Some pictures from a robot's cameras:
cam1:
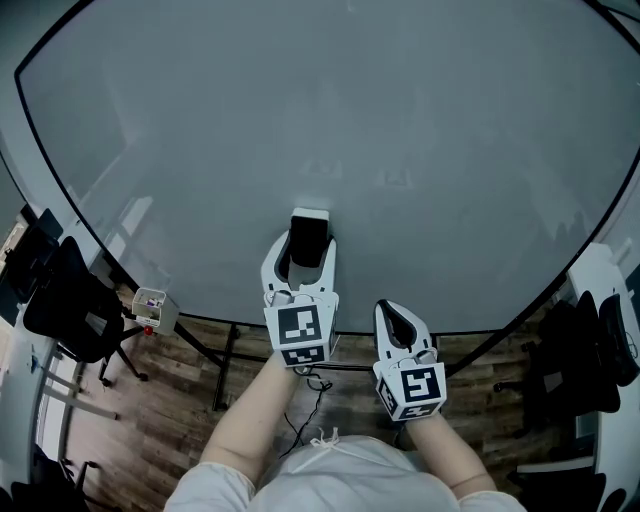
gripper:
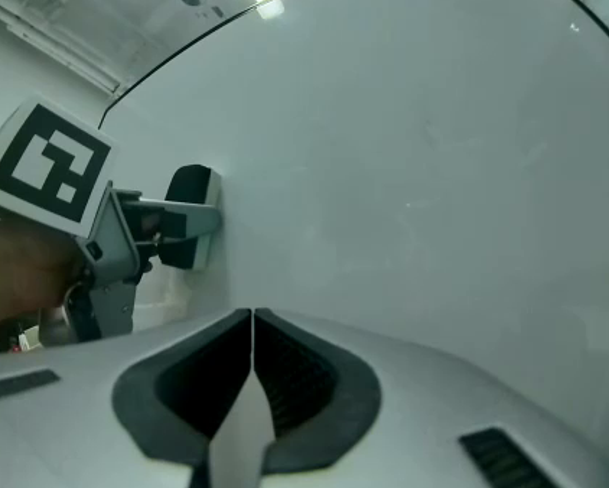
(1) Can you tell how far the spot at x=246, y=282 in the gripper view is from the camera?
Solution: Its depth is about 198 mm.
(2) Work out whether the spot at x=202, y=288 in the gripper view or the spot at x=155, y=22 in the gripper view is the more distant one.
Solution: The spot at x=155, y=22 in the gripper view is the farther one.
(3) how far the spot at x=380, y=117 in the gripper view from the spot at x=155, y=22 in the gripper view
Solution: approx 2755 mm
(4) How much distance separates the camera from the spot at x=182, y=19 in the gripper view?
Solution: Depth: 1229 mm.
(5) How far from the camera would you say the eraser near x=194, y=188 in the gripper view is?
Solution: I'd say 197 mm.
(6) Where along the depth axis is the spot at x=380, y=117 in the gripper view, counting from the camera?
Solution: I'd say 181 mm.
